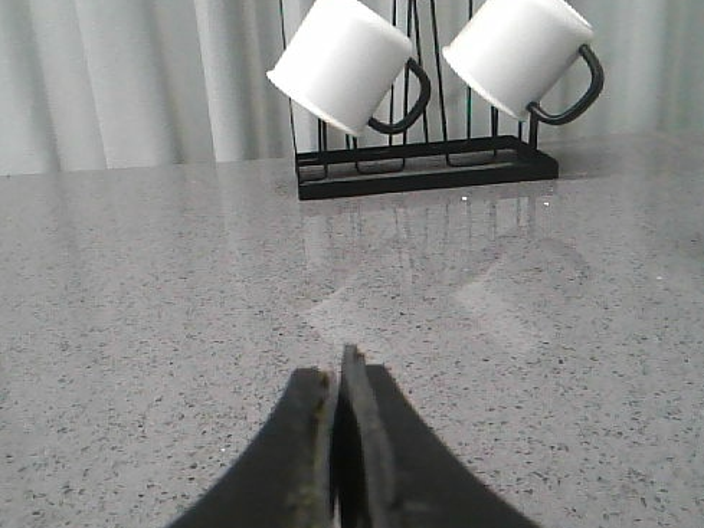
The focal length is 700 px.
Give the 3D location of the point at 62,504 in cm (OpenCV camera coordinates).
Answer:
(-10.5, 8.7, 25.7)

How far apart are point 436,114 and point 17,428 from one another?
1.778ft

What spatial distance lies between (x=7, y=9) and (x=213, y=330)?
0.526m

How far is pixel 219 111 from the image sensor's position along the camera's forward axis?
0.762 meters

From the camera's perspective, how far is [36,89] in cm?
75.6

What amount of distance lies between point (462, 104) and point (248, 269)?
387 mm

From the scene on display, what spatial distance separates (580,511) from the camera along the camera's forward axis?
9.36 inches

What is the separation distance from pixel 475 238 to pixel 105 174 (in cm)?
44.6

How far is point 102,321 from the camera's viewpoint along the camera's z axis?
40.4cm

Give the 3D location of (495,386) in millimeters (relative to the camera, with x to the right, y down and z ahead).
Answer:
(63, 54, 313)

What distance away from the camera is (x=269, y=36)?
74.8 centimetres

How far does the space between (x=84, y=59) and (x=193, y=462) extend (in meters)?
0.592

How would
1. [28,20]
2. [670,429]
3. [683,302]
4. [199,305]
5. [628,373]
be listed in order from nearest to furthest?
[670,429]
[628,373]
[683,302]
[199,305]
[28,20]

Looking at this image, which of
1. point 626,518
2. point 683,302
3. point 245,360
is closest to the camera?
point 626,518

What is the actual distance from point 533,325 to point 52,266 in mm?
332

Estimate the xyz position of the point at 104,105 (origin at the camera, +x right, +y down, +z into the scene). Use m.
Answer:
(-0.268, -0.171, 0.759)

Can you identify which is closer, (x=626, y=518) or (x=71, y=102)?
(x=626, y=518)

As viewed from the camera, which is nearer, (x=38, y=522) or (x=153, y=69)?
(x=38, y=522)

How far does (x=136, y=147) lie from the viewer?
2.553 ft

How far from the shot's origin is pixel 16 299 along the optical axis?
0.442 metres

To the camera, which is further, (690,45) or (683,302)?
(690,45)

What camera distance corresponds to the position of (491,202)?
57.2 cm

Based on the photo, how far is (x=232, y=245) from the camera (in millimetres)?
514
